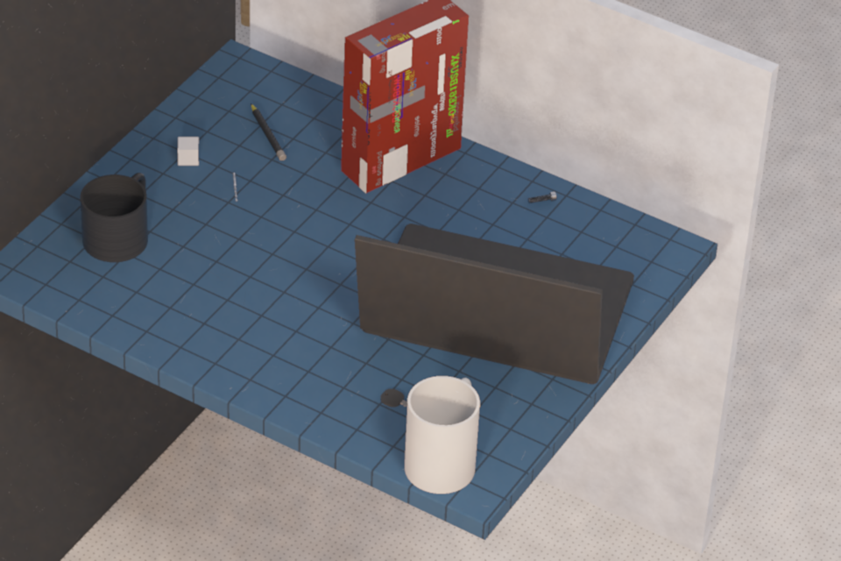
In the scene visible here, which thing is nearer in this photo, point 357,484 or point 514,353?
point 514,353

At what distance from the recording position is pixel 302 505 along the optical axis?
462.9 cm

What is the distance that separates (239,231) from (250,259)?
55 mm

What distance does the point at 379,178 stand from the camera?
4.126 m

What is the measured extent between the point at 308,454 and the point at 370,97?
50.7 centimetres

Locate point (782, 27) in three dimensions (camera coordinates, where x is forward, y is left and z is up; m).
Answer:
(5.534, -0.652, 0.455)

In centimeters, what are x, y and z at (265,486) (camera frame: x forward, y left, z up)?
(465.6, 23.4, -31.1)

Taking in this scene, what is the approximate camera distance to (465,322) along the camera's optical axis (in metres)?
3.841

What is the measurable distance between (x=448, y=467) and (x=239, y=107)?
0.775 meters

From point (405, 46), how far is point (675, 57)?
0.357m

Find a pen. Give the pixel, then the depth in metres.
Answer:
(268,133), 4.195 metres

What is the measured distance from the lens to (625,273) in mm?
4011

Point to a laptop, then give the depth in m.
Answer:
(491, 301), 3.788 m

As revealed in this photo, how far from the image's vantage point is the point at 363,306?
12.723ft

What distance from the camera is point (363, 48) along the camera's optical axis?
3.984 m

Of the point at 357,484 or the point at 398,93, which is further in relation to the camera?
the point at 357,484

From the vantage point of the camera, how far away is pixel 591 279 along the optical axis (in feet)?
13.126

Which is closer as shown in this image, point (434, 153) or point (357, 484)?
point (434, 153)

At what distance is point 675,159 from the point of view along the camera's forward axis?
414.4 cm
